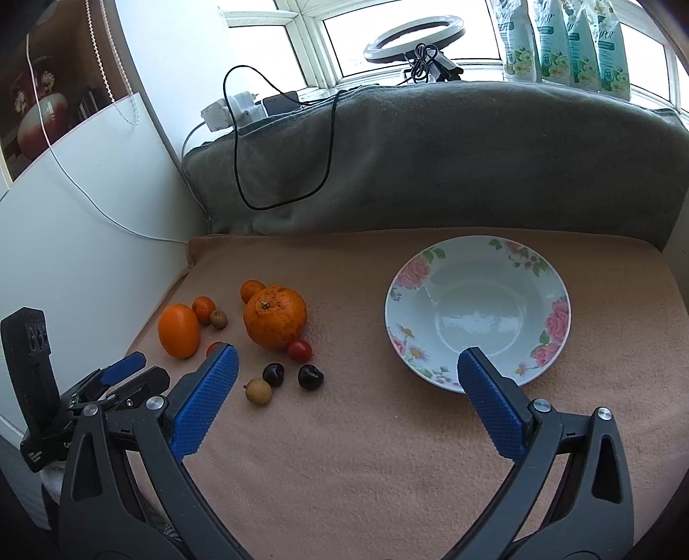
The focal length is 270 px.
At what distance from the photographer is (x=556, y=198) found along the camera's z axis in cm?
22.5

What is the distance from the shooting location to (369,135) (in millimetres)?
261

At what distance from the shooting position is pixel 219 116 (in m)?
0.33

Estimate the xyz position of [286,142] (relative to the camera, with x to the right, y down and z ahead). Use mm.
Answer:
(-75, -161, 297)

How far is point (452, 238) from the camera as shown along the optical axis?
1.006 feet

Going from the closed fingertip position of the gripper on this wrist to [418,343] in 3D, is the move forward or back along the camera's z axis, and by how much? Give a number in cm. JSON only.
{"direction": "forward", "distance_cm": 8.9}

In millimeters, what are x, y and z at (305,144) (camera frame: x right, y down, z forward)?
(-50, -156, 295)

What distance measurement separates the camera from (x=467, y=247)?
270mm

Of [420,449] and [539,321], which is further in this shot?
[539,321]

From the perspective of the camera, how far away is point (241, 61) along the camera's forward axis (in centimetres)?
56.3

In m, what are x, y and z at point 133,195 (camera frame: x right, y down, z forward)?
(-0.383, -0.138, 0.348)

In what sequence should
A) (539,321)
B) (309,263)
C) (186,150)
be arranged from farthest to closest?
(186,150), (309,263), (539,321)

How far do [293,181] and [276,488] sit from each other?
0.35 meters

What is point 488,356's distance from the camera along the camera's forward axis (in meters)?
0.20

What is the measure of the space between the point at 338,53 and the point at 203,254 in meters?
0.94

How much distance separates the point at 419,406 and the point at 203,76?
0.70 m

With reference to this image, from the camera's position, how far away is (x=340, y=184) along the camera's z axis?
312 mm

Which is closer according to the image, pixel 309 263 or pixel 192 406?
pixel 192 406

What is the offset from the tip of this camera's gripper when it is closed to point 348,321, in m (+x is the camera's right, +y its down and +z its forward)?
(0.001, 0.016, 0.152)

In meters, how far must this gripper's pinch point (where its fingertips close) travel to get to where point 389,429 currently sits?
0.11

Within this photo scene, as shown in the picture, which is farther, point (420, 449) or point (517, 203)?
point (517, 203)

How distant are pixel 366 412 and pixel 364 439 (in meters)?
0.03

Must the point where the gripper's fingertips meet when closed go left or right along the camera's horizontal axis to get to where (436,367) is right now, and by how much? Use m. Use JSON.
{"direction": "right", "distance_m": 0.071}

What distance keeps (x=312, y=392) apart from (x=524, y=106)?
34.6 centimetres

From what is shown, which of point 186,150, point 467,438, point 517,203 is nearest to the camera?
point 467,438

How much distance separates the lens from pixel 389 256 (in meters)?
0.33

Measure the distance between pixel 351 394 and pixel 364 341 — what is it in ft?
0.19
